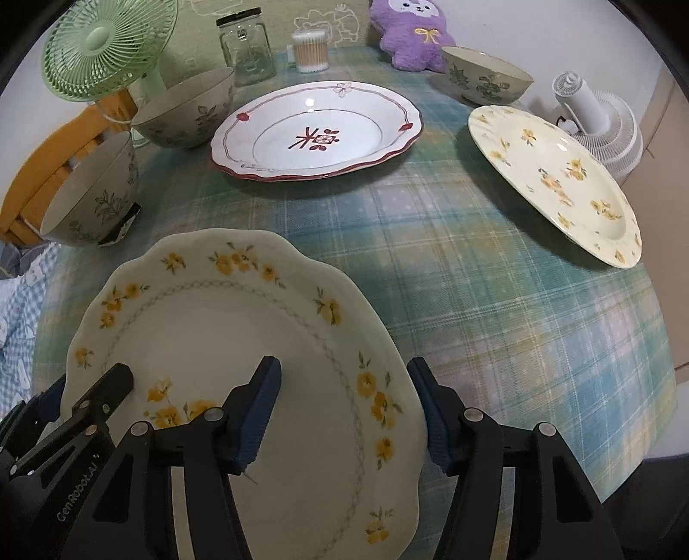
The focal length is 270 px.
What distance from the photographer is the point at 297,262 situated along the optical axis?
11.6cm

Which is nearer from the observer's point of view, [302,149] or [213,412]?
[213,412]

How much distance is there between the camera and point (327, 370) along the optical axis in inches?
4.48

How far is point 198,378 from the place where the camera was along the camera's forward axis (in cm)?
12.3

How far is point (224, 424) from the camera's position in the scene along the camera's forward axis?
7.0 cm

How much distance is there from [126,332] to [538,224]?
303 millimetres

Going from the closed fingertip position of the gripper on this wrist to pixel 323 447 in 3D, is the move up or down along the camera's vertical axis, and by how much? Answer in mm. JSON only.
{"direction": "down", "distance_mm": 31}

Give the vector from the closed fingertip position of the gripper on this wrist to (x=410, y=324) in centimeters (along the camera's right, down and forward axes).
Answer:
(3.5, -2.1, 0.8)

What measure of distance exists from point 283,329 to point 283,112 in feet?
0.74

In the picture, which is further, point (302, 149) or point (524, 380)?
point (302, 149)

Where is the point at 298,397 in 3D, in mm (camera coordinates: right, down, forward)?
(-20, 47, 115)

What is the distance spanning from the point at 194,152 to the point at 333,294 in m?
0.25

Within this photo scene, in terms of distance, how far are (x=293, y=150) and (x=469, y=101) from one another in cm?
25.9

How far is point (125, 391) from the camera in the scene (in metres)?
0.11

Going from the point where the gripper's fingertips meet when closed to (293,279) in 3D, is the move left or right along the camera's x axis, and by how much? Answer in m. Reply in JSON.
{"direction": "left", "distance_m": 0.023}

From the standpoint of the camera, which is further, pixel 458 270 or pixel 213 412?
pixel 458 270

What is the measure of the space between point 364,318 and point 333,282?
2.0cm

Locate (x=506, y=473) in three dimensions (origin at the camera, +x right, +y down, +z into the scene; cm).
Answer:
(8.8, 9.6, 9.9)

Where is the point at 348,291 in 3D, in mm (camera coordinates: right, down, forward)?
(2, -2, 108)

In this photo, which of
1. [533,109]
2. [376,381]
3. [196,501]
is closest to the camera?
[196,501]

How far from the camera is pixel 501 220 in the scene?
0.16 m

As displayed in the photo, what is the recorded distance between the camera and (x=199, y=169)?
0.691ft

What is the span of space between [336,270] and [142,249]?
177 millimetres

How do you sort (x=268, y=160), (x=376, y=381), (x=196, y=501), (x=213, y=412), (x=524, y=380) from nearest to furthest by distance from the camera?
(x=196, y=501) → (x=213, y=412) → (x=376, y=381) → (x=524, y=380) → (x=268, y=160)

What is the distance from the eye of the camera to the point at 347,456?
0.324 ft

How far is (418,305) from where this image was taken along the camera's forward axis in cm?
14.2

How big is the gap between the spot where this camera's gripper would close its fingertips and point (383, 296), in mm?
44
